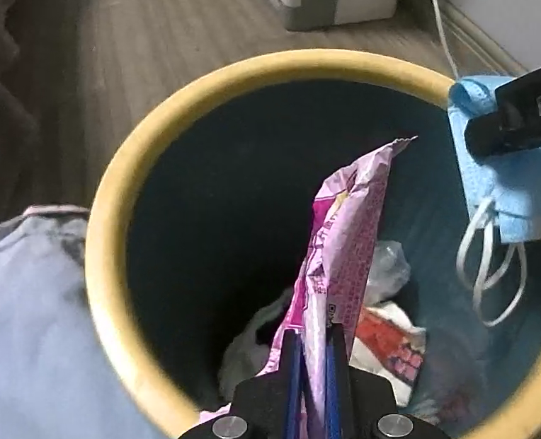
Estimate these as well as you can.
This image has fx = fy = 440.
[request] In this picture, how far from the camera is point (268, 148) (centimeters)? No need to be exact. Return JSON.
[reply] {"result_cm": 30}
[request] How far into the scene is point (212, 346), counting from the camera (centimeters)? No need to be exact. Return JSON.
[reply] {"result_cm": 36}
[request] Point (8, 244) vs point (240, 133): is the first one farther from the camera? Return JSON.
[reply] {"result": false}
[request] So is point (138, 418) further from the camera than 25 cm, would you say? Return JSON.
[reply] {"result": false}
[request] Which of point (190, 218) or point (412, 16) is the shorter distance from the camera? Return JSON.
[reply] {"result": "point (190, 218)"}
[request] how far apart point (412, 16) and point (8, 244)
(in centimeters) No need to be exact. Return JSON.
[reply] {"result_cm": 83}
